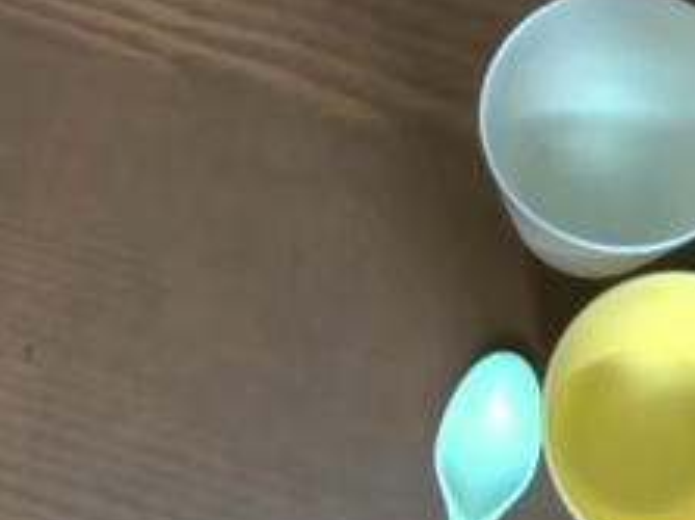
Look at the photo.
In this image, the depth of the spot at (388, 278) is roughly 348 mm.
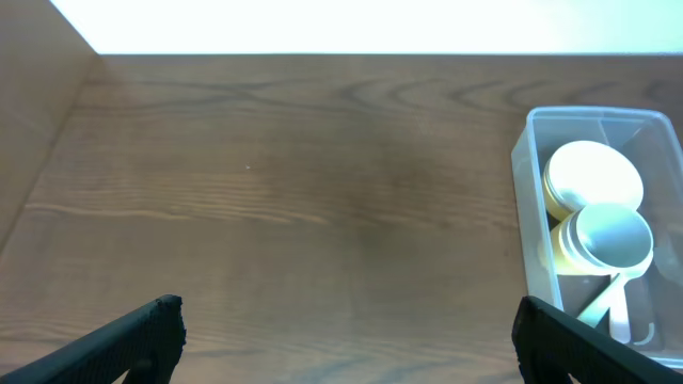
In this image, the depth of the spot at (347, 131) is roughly 598 mm.
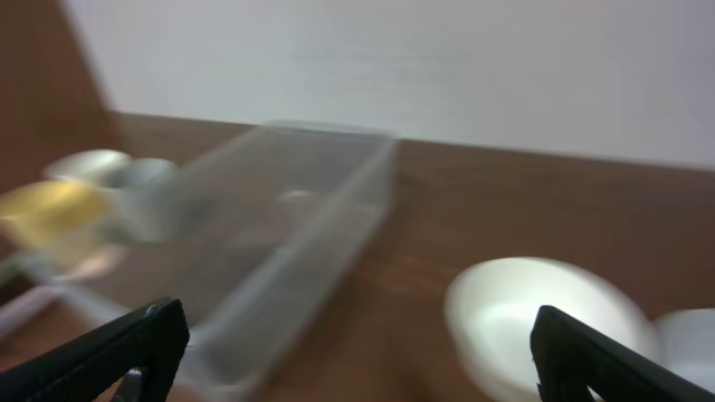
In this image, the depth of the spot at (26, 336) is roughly 333 mm.
